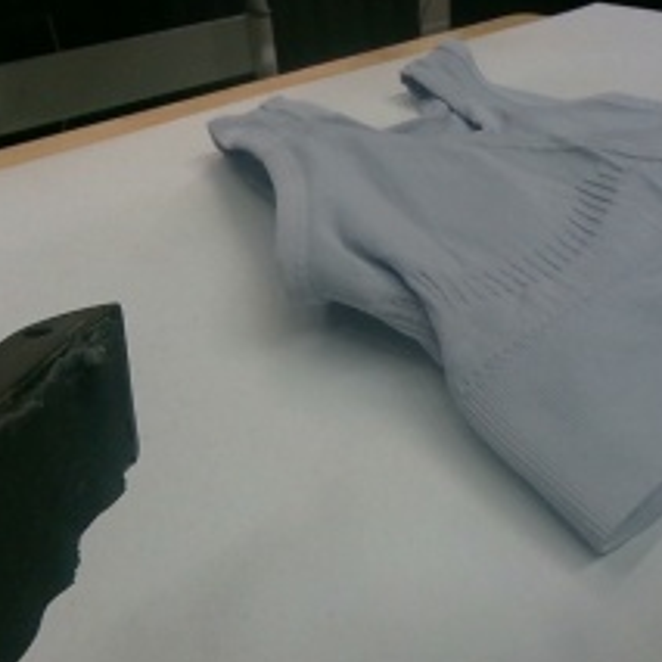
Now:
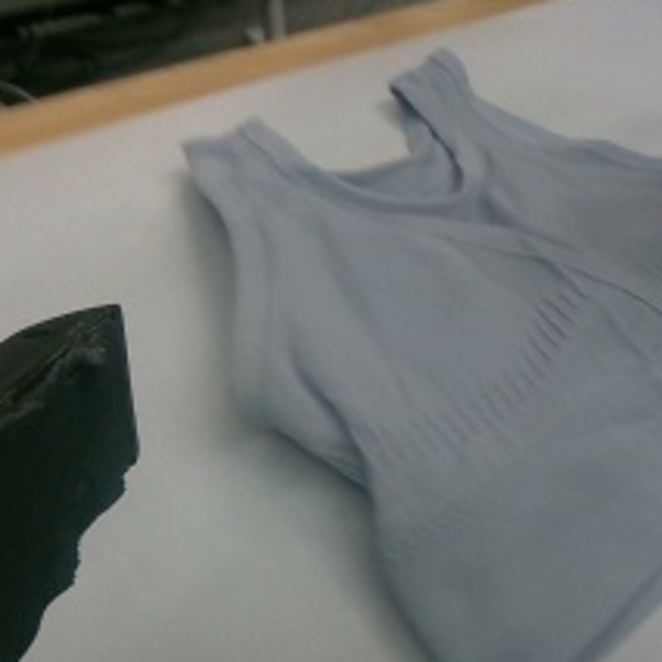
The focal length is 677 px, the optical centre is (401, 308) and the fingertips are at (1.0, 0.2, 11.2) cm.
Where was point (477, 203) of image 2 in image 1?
[500, 133]
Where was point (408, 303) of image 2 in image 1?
[448, 191]
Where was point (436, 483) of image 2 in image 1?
[503, 320]
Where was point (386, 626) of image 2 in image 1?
[470, 470]
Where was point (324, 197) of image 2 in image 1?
[352, 127]
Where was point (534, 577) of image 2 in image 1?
[622, 396]
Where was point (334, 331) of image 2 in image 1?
[377, 211]
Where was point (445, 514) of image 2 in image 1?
[518, 345]
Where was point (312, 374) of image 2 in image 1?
[360, 239]
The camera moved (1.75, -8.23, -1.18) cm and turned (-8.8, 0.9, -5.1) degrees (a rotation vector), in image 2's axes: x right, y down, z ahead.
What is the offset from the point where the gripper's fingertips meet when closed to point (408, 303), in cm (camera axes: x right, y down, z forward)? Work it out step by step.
In image 1: (448, 191)
Lens distortion: small
Corrected for the turn = (448, 191) rotated by (8.8, -0.9, 5.1) degrees = (454, 85)
Disparity in y = 85 - 303 = -218 px
Pixels from centre = 85 - 308 = -223 px
Depth = (focal length * move down - pixels from centre * move ahead) / disparity = (677 * (-8.23) - (-223) * (-1.18)) / (-218) = (-5571.71 - 263.14) / (-218) = -5834.85 / (-218) = 26.8 cm
Right of the camera = (x - centre x) * depth / focal length = (408 - 401) * 26.8 / 677 = 0.3 cm
Down from the camera = (y - centre y) * depth / focal length = (303 - 308) * 26.8 / 677 = -0.2 cm
Offset = (right, down, depth) - fingertips = (0.3, -0.2, 26.8) - (1.0, 0.2, 11.2) = (-0.7, -0.4, 15.6) cm
Between the fingers? no
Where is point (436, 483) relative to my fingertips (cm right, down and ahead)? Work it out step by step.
In image 1: (503, 320)
Lens distortion: small
Corrected for the turn = (503, 320) rotated by (8.8, -0.9, 5.1) degrees = (496, 224)
Disparity in y = 224 - 483 = -259 px
Pixels from centre = 224 - 308 = -84 px
Depth = (focal length * move down - pixels from centre * move ahead) / disparity = (677 * (-8.23) - (-84) * (-1.18)) / (-259) = (-5571.71 - 99.12) / (-259) = -5670.83 / (-259) = 21.9 cm
Right of the camera = (x - centre x) * depth / focal length = (436 - 401) * 21.9 / 677 = 1.1 cm
Down from the camera = (y - centre y) * depth / focal length = (483 - 308) * 21.9 / 677 = 5.7 cm
Offset = (right, down, depth) - fingertips = (1.1, 5.7, 21.9) - (1.0, 0.2, 11.2) = (0.1, 5.5, 10.7) cm
Between the fingers? no
